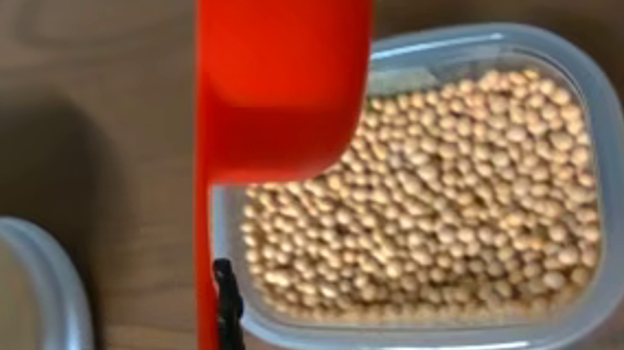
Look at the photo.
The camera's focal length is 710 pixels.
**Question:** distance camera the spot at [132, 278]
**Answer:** Looks like 0.413 meters.

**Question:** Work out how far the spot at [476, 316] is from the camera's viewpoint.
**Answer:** It's roughly 0.277 meters from the lens.

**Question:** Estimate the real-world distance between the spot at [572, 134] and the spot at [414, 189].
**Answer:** It comes to 0.062 meters.

